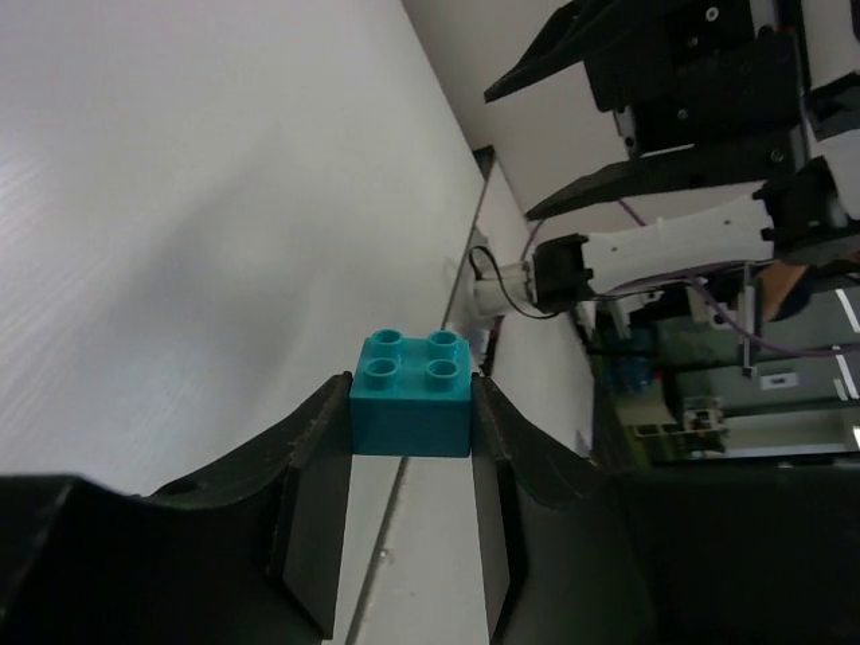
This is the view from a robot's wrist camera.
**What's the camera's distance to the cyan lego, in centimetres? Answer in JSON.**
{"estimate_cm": 13.0}

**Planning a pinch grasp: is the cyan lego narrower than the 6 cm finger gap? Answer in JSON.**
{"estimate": true}

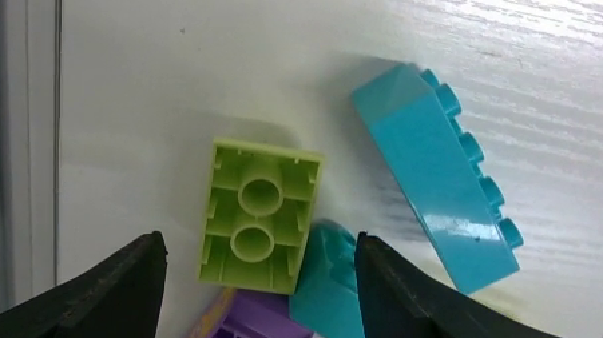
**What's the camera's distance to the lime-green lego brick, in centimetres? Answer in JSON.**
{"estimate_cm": 15.5}

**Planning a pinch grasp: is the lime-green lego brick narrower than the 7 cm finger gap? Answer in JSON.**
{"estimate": true}

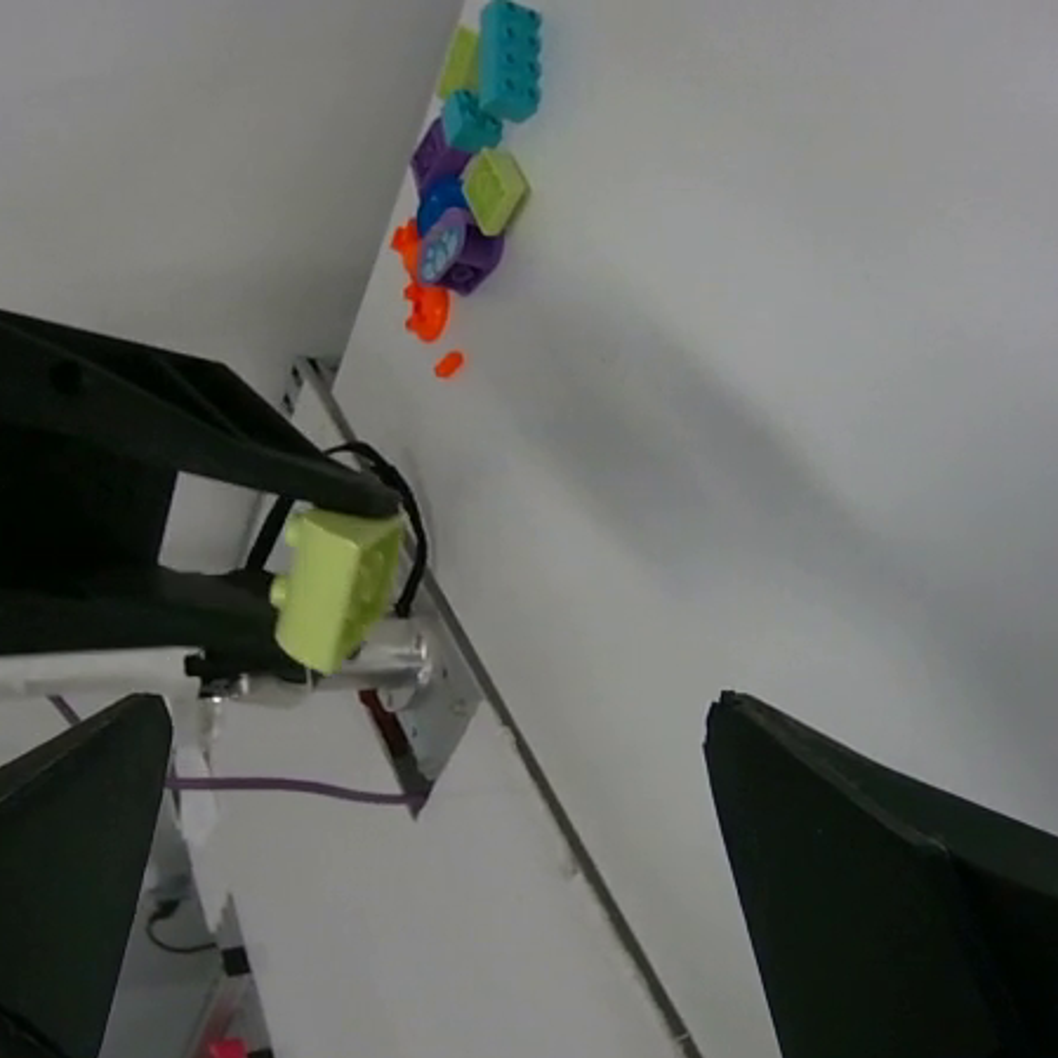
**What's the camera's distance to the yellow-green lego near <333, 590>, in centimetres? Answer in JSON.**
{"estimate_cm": 20.6}

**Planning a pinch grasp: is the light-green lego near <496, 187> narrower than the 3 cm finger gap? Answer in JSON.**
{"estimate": false}

